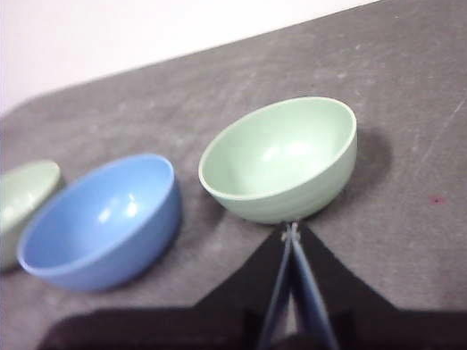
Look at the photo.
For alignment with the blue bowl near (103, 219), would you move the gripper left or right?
Left!
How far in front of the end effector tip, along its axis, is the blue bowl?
Looks like 9.1 inches.
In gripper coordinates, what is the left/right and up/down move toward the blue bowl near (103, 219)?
Move the gripper 7.2 inches left and 5.2 inches down.
